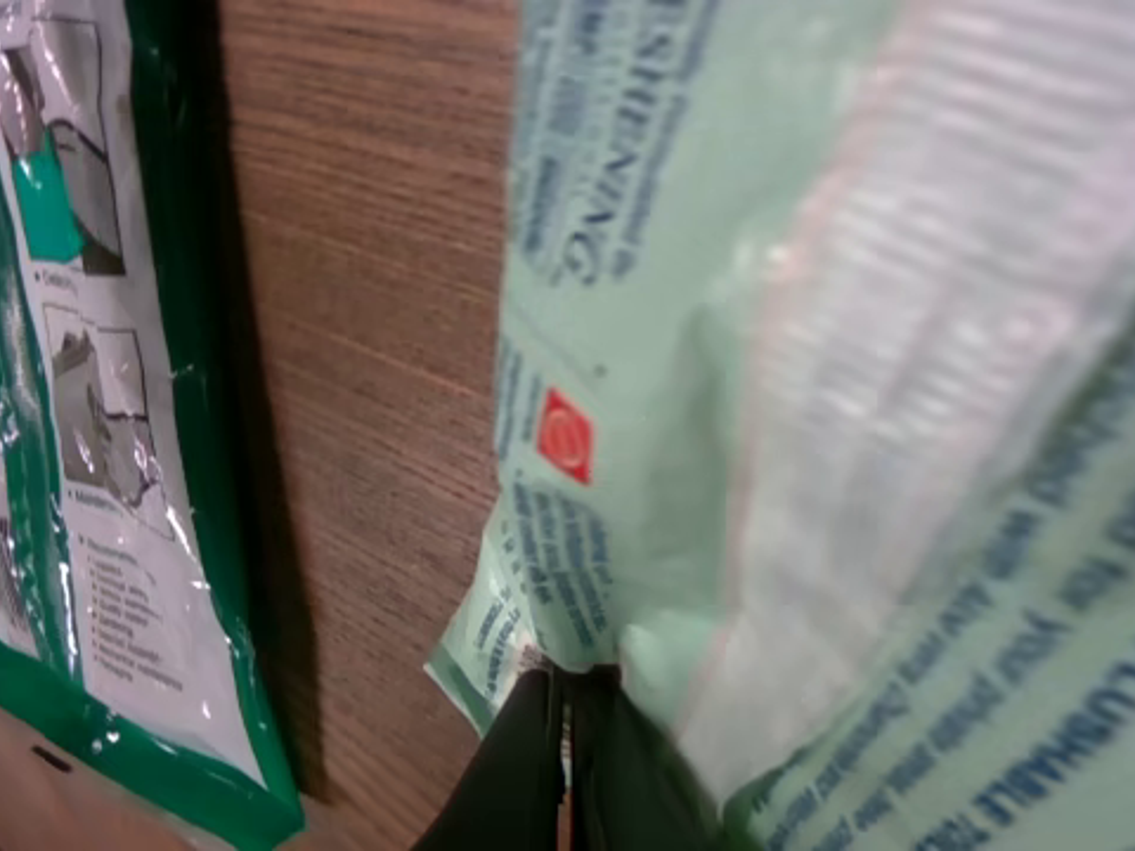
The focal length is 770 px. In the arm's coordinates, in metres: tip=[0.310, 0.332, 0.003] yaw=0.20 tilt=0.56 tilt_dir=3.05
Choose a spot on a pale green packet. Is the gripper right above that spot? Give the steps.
Pale green packet: pixel (861, 199)
Where the gripper would land: (606, 664)
Error right in the picture ≈ 0.027 m
Error up in the picture ≈ 0.061 m
Picture right, in the arm's axes = (cos(yaw), sin(yaw)) = (cos(0.20), sin(0.20)) = (0.980, 0.199)
Picture up, in the arm's axes = (-sin(yaw), cos(yaw)) = (-0.199, 0.980)
Move = error right × picture right + error up × picture up = 0.027 × (0.980, 0.199) + 0.061 × (-0.199, 0.980) = (0.014, 0.065) m
Goal = tip + move = (0.310, 0.332) + (0.014, 0.065) = (0.324, 0.397) m
Distance to move = √(0.014² + 0.065²) = 0.066 m
Lined up (within 0.02 m)? 0.066 ≥ 0.02, so no
